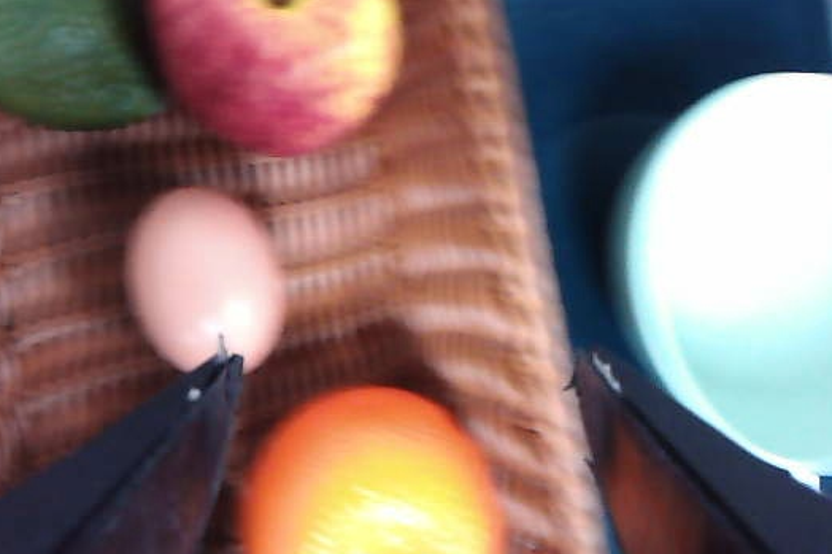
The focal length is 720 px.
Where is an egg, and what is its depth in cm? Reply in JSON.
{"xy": [202, 277], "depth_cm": 21.2}
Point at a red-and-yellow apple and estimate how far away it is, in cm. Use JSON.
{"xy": [273, 7], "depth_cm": 19.2}
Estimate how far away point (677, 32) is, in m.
0.309
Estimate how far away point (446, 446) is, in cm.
21.5
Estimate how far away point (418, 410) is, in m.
0.222
